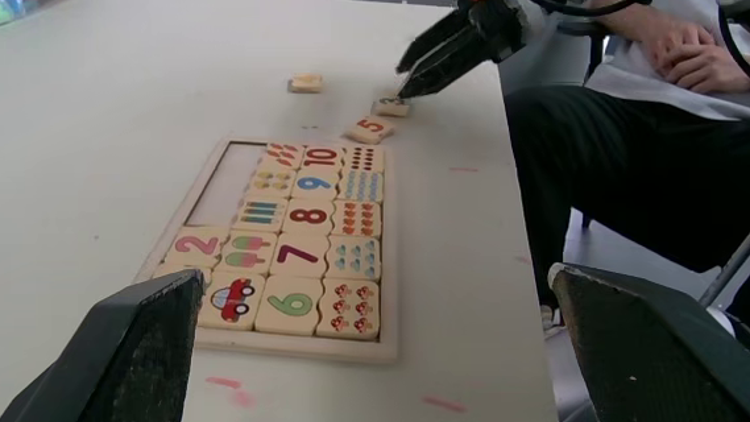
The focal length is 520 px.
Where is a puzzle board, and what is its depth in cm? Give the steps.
Location: (288, 224)
Edges: (157, 245), (395, 254)
Apparent size = √((395 − 157)² + (254 − 245)²) = 238 px
True size ≈ 12.9 cm
Depth = focal length × true size / apparent size = 520 × 12.9 / 238 = 28.2 cm
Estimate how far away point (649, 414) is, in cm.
7.3
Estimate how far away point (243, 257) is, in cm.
27.0
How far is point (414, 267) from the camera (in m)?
0.277
